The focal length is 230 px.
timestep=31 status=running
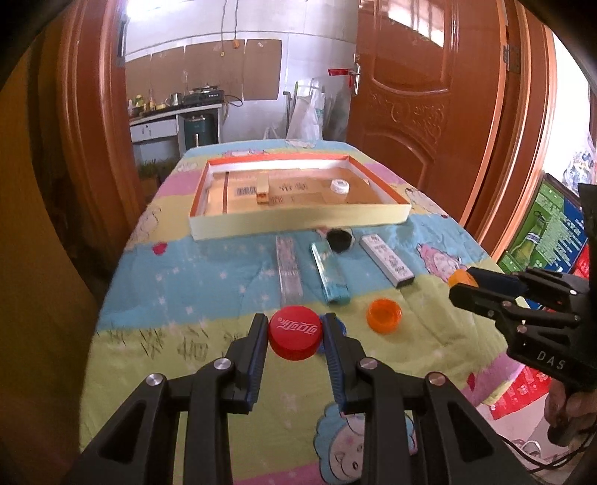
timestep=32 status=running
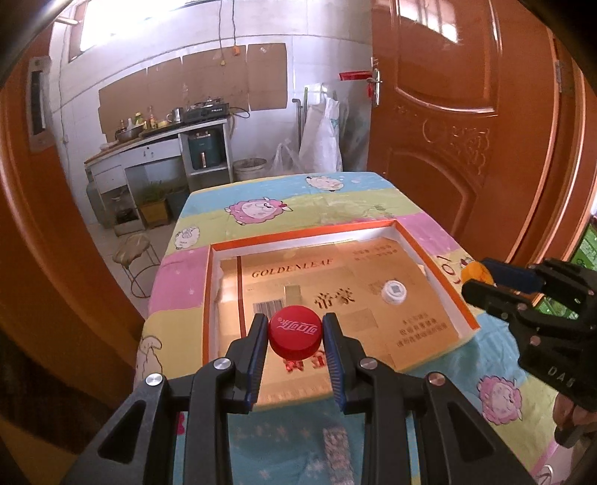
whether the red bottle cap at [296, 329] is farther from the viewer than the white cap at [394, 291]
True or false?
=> False
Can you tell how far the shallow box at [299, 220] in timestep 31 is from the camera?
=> Approx. 27.2 centimeters
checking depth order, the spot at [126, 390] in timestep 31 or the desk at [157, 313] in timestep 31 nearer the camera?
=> The spot at [126, 390] in timestep 31
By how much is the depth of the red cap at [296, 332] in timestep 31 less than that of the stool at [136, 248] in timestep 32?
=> 89.8 centimeters
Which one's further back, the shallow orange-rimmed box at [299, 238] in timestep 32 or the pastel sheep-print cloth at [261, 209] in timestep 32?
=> The pastel sheep-print cloth
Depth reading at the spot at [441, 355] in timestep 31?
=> Approx. 16.0 centimeters
